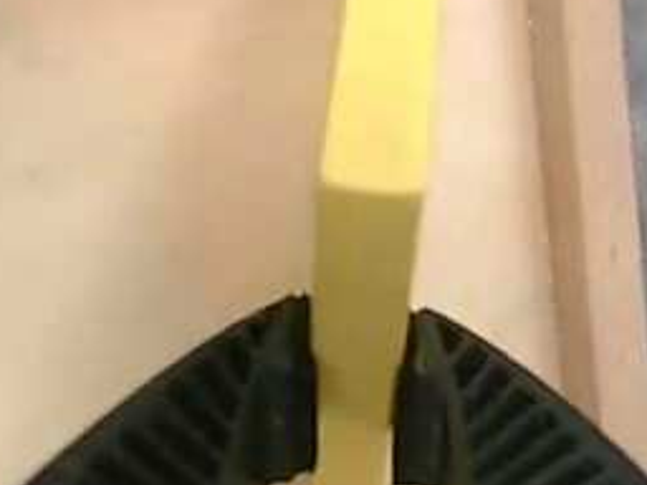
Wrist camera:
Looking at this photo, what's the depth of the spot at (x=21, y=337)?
Maybe 136 mm.
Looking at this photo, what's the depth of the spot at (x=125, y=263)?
Maybe 141 mm.
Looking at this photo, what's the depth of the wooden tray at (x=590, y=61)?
Maybe 165 mm.
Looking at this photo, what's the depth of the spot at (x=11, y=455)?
Maybe 138 mm.
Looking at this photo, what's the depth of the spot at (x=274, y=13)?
Maybe 147 mm.
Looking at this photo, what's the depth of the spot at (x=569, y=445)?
Maybe 105 mm.
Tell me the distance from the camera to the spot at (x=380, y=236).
About 106 mm.
